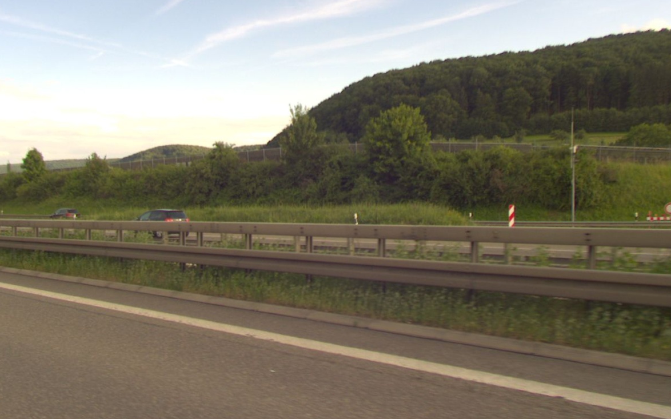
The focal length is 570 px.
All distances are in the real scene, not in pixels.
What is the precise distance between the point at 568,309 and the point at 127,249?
8.20 m

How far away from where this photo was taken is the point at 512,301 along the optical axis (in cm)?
685

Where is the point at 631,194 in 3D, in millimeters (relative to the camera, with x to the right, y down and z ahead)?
(22212, -1115, 44919)

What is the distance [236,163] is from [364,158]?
58.0 ft

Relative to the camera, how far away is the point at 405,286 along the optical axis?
7.95 m

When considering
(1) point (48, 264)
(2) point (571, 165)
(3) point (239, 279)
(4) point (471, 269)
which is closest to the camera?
(4) point (471, 269)

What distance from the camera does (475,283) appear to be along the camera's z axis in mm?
6868

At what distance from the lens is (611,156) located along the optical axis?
52.9 meters

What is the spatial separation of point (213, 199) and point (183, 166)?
1570 centimetres

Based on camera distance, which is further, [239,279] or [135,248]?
[135,248]

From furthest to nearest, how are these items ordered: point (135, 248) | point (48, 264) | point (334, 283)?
point (48, 264) → point (135, 248) → point (334, 283)

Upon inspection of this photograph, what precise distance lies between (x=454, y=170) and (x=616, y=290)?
41.9 meters

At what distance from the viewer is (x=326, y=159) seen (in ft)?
187

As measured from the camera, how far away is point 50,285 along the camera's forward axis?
11.3 m

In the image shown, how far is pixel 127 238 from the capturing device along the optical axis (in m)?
12.2

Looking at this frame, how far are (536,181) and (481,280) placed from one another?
41.5 meters

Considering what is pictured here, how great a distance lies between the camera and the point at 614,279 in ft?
19.8

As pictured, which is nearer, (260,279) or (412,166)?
(260,279)

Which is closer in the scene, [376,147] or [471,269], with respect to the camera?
[471,269]

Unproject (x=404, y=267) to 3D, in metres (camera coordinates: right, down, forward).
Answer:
(0.89, 0.73, 7.51)

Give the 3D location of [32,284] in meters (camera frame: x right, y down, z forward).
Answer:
(-6.23, 1.51, 11.26)

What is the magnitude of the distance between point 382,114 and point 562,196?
17.0m

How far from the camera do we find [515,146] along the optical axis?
54269 millimetres
